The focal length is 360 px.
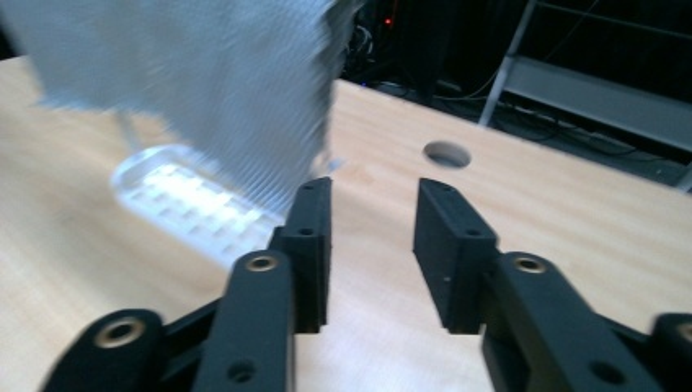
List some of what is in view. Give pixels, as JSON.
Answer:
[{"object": "cloth", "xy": [196, 80]}]

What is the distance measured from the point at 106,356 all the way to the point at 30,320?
22.0 centimetres

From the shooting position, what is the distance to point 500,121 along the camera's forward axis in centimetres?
177.2

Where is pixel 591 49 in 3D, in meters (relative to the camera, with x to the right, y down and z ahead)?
(1.069, -0.633, 1.527)

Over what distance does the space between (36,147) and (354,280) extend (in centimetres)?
32.2

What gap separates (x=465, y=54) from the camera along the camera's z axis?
72.30 inches

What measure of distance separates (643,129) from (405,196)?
1.431 metres

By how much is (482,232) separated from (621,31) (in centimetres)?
190.0

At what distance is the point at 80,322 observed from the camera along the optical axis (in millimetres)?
207

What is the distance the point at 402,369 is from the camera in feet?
0.660

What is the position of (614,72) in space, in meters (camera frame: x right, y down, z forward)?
(1.173, -0.536, 1.534)

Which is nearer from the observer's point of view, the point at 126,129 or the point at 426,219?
the point at 426,219

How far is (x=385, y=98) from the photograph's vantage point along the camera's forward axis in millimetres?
459

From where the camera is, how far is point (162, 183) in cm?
28.5

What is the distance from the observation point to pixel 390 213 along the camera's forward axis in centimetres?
29.8

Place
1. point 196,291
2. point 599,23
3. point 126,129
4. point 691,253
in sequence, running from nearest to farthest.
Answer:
point 196,291 < point 691,253 < point 126,129 < point 599,23

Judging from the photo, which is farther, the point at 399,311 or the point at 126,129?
the point at 126,129

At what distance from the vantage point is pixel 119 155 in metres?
0.329
